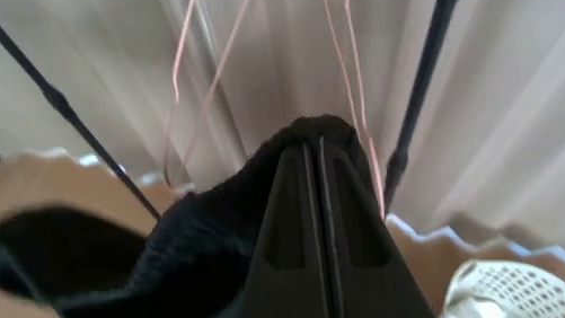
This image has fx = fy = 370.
nearer the camera, the spot at column 417, row 148 or the spot at column 444, row 275 ... The spot at column 417, row 148
distance from camera to the spot at column 21, row 91 ... 1242 mm
closer one (the spot at column 106, row 133, the spot at column 517, row 211) ... The spot at column 517, row 211
the spot at column 151, row 125 distance to camera ... 1194 mm
depth at the spot at column 538, row 45 ... 601 mm
spatial distance the spot at column 151, row 125 to the spot at column 538, row 45 ... 1038 mm
d(the spot at column 21, row 91, the spot at column 106, row 133) ... 294 mm
